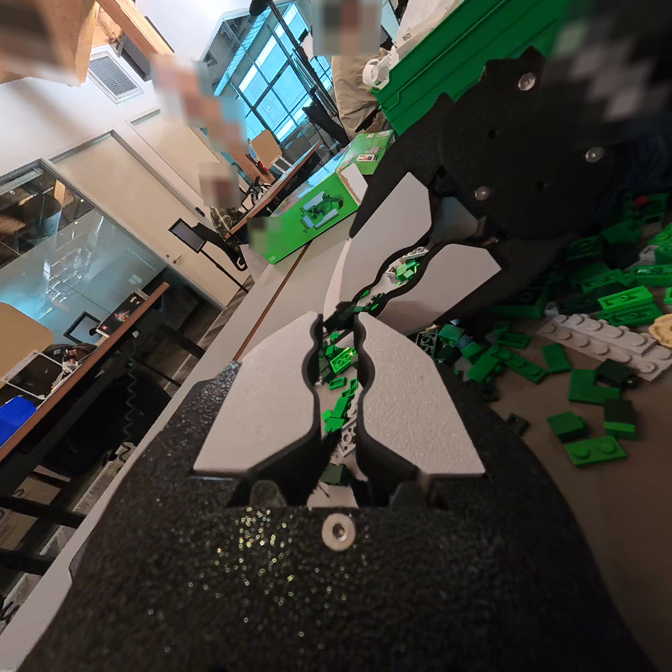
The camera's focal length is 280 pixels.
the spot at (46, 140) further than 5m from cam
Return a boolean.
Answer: false
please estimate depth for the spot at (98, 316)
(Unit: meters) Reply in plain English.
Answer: I'd estimate 3.11m.
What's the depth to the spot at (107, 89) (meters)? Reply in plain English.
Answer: I'd say 3.54m.
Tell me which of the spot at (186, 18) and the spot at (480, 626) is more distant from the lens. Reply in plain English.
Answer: The spot at (186, 18) is the farther one.
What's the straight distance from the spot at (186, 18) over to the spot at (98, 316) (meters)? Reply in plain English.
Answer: About 3.82m apart.
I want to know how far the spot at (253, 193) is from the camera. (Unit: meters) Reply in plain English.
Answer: 2.86m or so.
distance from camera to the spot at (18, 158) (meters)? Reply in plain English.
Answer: That's 2.84m.
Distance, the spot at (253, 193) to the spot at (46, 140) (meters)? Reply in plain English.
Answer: It comes to 2.38m.
